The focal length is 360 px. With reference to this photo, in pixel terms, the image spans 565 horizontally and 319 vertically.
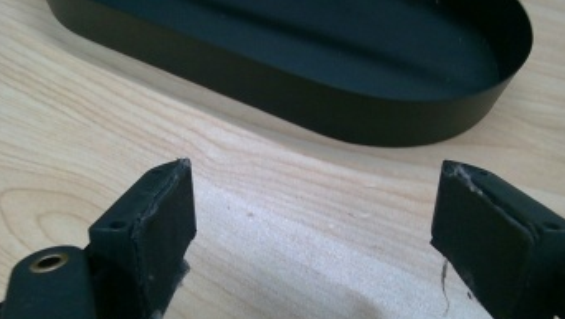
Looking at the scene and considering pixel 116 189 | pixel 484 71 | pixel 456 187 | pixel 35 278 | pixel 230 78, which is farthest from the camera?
pixel 484 71

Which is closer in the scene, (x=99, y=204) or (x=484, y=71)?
(x=99, y=204)

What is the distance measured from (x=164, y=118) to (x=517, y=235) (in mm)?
151

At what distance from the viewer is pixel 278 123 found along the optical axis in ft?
0.57

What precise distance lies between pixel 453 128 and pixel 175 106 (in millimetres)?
132

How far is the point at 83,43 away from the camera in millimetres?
206

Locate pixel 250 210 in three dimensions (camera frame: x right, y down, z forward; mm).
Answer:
(-13, 21, 144)

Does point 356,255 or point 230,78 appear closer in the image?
point 356,255

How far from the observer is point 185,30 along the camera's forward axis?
0.707 feet

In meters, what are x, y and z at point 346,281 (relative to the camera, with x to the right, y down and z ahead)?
(0.023, 0.044, 0.128)

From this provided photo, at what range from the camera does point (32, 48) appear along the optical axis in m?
0.20

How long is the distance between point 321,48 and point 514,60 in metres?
0.10

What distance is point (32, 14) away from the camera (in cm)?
22.3

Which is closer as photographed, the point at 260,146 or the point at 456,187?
the point at 456,187

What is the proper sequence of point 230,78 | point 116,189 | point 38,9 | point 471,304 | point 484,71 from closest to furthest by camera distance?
point 471,304 < point 116,189 < point 230,78 < point 484,71 < point 38,9

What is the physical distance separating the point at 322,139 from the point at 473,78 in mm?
99

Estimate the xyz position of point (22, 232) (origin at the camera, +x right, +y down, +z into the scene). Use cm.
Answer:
(-9.8, 2.7, 13.4)

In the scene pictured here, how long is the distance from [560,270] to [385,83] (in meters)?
0.14

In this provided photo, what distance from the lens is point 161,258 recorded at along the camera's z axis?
0.253ft

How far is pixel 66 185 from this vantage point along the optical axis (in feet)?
0.48

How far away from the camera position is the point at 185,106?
0.18 meters

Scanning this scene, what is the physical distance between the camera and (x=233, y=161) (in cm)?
15.9

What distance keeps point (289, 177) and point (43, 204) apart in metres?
0.10
